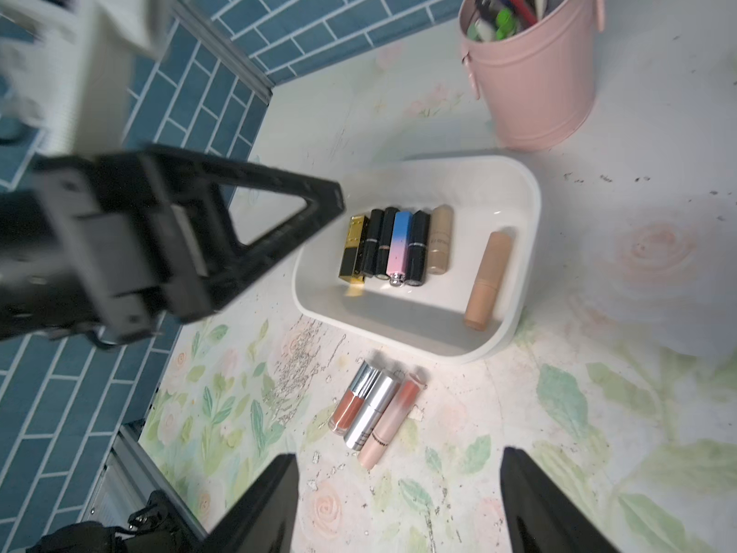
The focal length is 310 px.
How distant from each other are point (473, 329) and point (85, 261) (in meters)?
0.265

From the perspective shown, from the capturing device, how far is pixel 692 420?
0.599 feet

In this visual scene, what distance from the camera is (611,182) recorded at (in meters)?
0.254

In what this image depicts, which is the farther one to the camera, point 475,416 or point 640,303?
point 475,416

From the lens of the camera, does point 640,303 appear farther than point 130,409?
No

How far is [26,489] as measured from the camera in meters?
0.549

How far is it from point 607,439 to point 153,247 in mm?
287

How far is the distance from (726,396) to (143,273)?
0.321 meters

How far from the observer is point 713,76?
23.6cm

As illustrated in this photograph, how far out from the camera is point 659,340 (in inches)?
8.03

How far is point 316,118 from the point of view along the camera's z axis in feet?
1.882

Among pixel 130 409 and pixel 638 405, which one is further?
pixel 130 409

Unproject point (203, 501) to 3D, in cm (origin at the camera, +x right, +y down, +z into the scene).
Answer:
(-21.9, 28.1, 42.5)

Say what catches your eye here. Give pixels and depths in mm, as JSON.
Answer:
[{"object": "pink pen cup", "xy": [532, 82], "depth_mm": 244}, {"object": "peach lipstick", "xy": [487, 279], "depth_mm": 274}]

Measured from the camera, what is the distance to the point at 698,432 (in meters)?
0.179

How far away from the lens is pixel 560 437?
0.220 meters

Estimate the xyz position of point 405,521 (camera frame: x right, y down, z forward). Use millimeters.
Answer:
(33, 202, 267)

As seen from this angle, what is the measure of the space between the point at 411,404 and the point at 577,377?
5.58 inches
